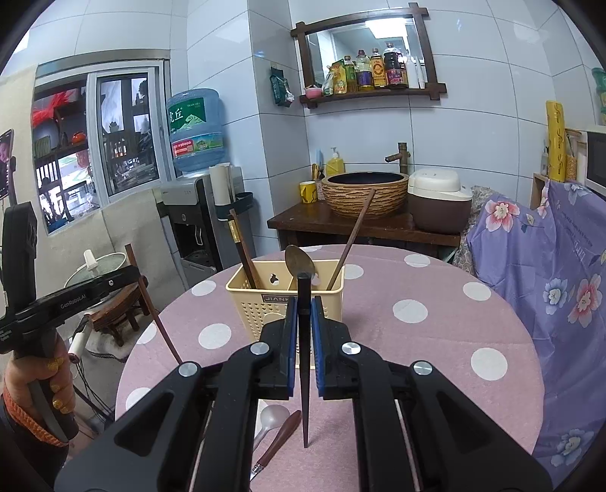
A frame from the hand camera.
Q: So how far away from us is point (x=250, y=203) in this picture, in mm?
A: 1022 millimeters
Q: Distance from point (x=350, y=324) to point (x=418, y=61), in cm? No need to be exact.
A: 116 centimeters
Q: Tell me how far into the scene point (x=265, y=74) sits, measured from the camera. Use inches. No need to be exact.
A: 34 inches
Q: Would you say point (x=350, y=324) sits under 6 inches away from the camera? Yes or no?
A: no
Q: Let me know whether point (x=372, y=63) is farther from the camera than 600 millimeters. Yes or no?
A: yes
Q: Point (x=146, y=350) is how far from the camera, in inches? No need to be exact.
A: 14 inches
